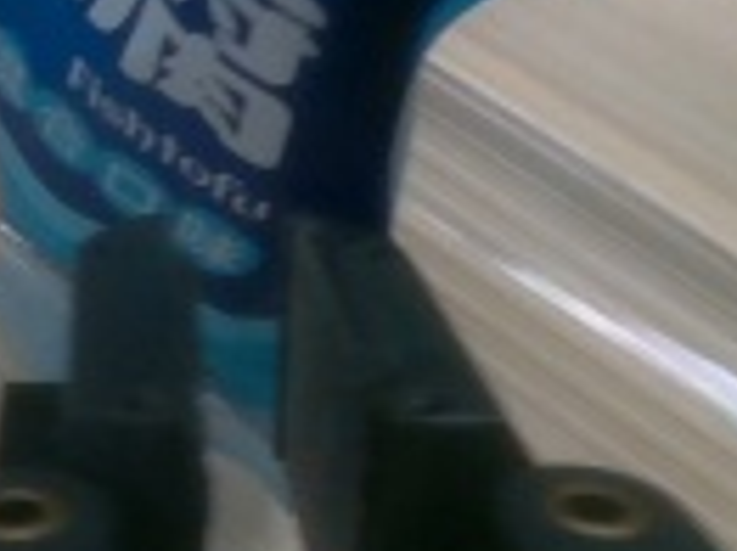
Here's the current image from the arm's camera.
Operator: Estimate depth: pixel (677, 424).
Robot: 12.3 in
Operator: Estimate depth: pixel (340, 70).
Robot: 5.7 in
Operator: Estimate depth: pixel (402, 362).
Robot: 3.3 in
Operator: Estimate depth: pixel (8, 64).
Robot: 7.4 in
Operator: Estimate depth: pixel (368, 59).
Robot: 5.6 in
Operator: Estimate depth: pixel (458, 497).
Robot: 3.1 in
